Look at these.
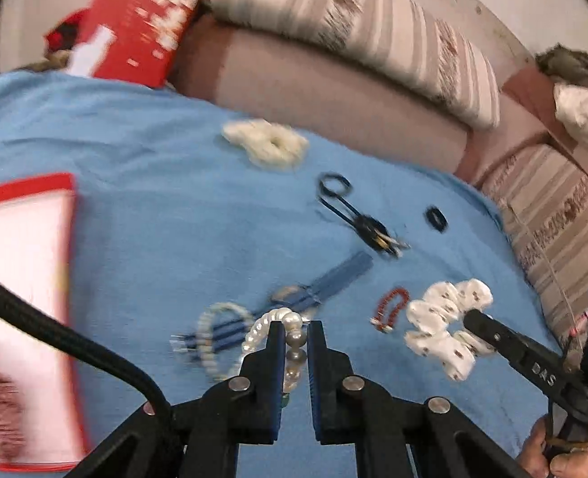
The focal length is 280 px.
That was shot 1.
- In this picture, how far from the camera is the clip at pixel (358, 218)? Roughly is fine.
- 368 mm
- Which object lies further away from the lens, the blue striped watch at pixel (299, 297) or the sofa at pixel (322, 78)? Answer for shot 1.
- The sofa
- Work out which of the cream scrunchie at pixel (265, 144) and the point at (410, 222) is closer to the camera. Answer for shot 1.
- The cream scrunchie at pixel (265, 144)
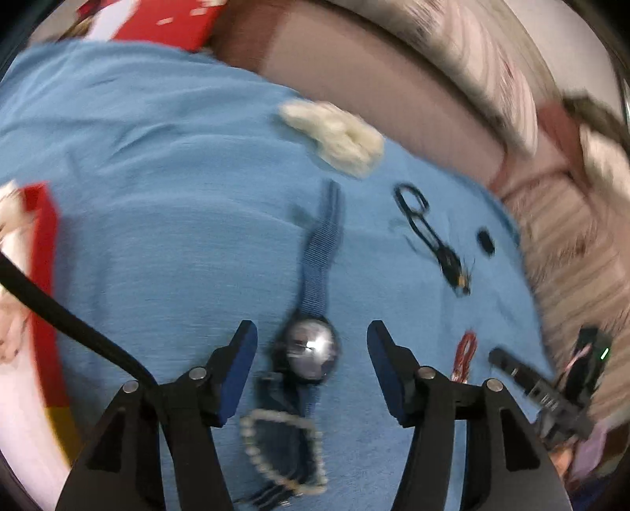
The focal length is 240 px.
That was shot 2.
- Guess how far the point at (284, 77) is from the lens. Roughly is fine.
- 304 mm
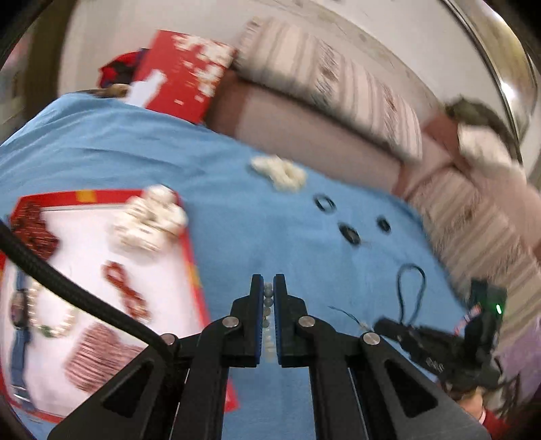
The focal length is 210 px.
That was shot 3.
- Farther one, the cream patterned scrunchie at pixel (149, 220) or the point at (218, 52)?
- The point at (218, 52)
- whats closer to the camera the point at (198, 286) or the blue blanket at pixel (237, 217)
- The point at (198, 286)
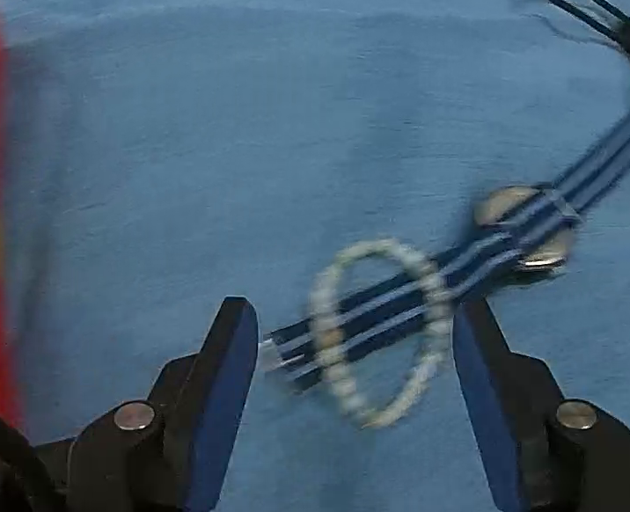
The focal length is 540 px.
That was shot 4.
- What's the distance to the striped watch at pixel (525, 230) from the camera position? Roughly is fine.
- 201 mm
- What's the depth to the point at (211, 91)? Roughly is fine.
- 223 mm
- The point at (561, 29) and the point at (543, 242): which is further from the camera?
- The point at (561, 29)
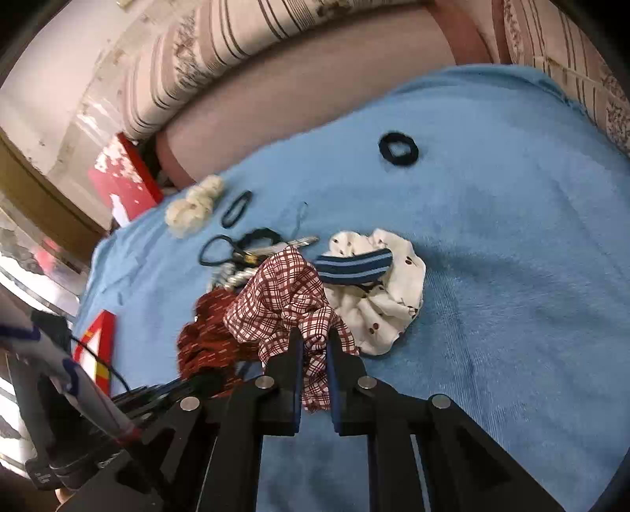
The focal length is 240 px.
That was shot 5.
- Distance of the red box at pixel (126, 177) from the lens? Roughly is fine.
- 462 mm
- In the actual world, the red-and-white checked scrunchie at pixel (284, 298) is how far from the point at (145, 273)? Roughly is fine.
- 382 mm
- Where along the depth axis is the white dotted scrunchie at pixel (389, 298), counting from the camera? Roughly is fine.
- 124 mm
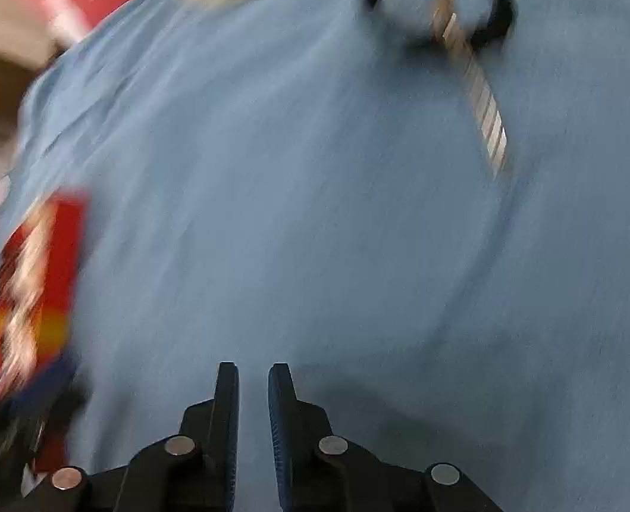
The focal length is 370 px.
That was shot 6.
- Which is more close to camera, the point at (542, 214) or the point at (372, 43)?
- The point at (542, 214)
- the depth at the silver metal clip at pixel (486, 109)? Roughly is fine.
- 115 mm
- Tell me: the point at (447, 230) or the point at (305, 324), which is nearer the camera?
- The point at (447, 230)
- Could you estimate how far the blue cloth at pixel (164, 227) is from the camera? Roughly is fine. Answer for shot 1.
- 253 mm
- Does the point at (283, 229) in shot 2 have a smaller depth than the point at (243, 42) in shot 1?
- Yes
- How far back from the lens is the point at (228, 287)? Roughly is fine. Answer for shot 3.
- 235 mm
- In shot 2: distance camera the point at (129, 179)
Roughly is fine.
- 121 mm
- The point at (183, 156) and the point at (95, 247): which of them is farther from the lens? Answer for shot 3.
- The point at (183, 156)
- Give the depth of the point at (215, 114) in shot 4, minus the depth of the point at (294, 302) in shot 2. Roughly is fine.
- 76 mm
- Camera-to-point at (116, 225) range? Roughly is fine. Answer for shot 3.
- 180 mm
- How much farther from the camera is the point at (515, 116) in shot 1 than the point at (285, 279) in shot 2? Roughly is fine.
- 451 mm
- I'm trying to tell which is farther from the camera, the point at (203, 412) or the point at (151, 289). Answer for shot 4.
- The point at (151, 289)
